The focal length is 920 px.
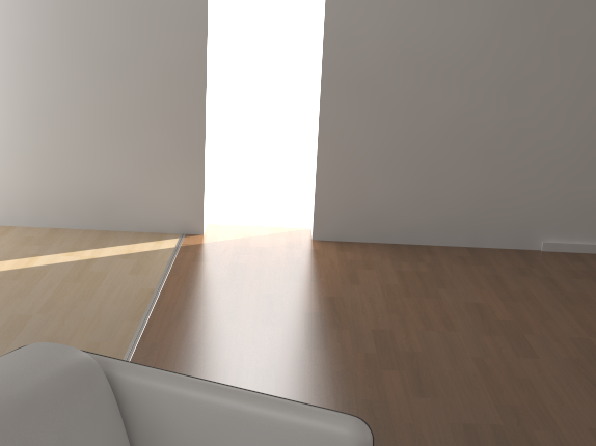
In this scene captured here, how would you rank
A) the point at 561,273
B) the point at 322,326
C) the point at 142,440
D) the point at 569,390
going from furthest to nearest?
the point at 561,273, the point at 322,326, the point at 569,390, the point at 142,440

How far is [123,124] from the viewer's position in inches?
227

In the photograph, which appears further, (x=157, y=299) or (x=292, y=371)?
(x=157, y=299)

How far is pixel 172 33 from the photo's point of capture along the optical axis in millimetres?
5641

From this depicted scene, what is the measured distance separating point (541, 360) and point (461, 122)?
208 cm

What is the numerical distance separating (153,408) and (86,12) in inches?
156

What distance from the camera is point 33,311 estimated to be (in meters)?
4.42

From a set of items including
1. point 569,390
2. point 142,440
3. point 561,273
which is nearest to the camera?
point 142,440

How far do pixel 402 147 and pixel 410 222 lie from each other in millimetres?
490

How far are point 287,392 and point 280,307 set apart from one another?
1025 millimetres

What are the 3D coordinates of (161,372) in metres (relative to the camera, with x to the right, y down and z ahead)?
(-0.32, 0.35, 2.16)

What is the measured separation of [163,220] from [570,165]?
2.62 m

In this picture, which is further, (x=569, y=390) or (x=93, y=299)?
(x=93, y=299)

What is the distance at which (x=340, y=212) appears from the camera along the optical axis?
592 centimetres

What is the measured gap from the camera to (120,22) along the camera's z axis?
5626 mm

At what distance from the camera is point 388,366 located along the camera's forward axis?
3959mm

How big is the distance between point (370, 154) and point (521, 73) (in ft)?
3.47

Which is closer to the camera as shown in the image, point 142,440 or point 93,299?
point 142,440

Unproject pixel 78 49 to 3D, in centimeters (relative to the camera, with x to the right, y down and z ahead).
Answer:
(-133, -105, 566)

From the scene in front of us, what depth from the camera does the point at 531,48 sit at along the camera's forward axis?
5.67m

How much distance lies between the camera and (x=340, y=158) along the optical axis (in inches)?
230

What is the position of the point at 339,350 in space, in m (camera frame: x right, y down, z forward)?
(0.18, 0.57, 4.12)

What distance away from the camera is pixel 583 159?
19.2 feet
